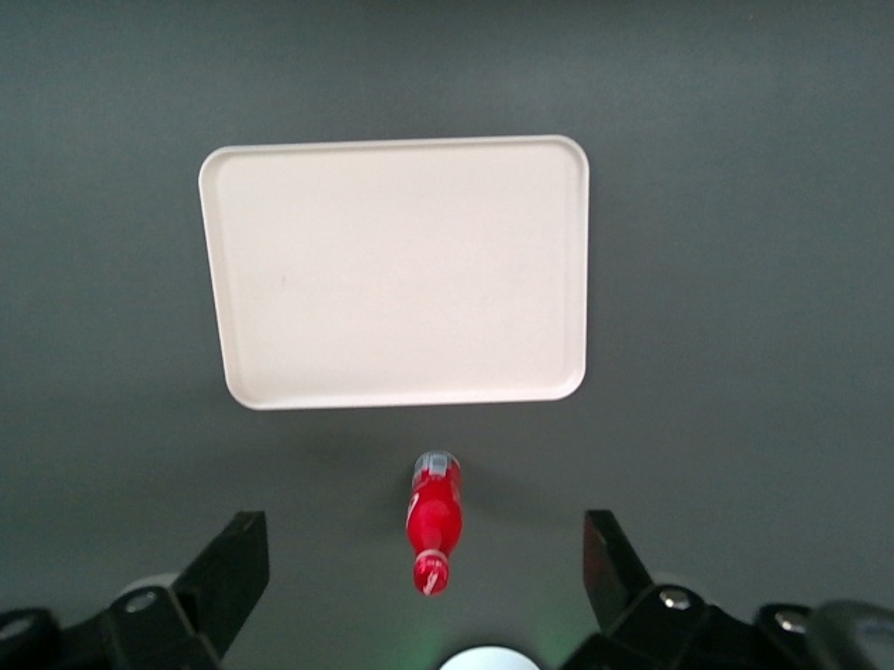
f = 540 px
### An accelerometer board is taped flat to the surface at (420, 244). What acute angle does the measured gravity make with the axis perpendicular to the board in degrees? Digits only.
0

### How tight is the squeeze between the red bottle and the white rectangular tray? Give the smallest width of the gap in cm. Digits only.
5.1

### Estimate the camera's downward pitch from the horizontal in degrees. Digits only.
76

